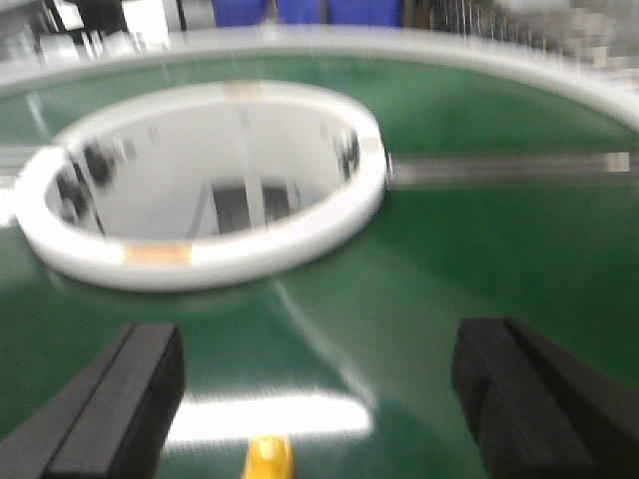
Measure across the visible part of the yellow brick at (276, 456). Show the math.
Physical size ≈ 3.6 cm
Opposite edges: (246, 456), (293, 456)
Apparent size = 293 − 246 = 47 px
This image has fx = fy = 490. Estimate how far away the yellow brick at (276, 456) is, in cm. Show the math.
Depth = focal length × physical size / apparent size = 490 × 3.6 / 47 = 37.5 cm
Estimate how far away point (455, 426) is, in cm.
43.8
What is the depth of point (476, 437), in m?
0.124
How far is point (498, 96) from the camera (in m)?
1.129
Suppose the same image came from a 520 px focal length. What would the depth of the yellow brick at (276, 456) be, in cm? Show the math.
Depth = focal length × physical size / apparent size = 520 × 3.6 / 47 = 39.8 cm
